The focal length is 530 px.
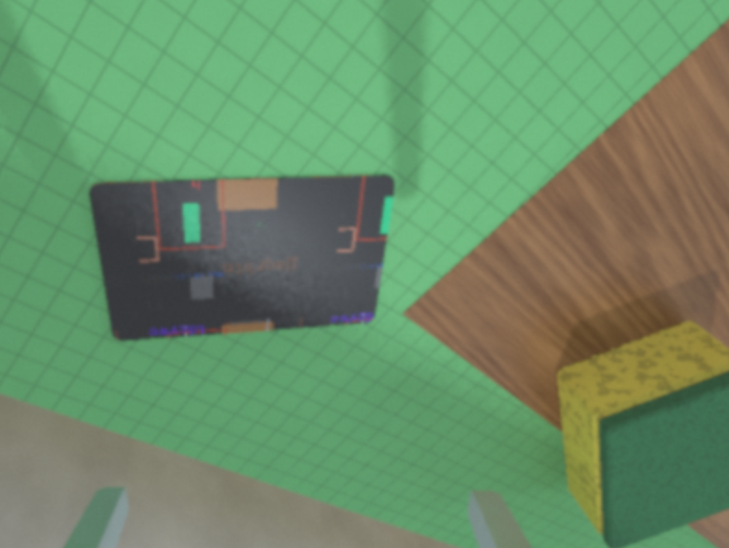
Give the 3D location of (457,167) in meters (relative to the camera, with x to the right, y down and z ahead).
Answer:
(0.027, -0.032, 0.162)

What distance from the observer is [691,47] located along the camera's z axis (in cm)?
16.2

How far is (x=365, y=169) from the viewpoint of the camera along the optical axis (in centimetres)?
15.3

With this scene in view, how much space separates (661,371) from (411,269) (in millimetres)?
104

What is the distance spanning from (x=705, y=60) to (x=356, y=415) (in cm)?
16.0

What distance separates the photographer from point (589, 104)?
0.163 meters

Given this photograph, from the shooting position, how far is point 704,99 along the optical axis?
0.173m

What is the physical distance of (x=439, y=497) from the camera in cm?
25.4

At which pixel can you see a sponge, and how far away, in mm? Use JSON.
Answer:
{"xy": [657, 432], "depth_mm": 207}

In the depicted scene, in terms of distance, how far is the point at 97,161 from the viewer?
129 millimetres

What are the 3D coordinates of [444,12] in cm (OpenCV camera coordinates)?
(1.9, -6.6, 13.6)

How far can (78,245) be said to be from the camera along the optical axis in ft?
0.458

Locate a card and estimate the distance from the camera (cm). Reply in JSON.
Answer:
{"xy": [241, 252], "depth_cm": 15.5}

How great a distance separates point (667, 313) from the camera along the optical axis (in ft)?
0.735
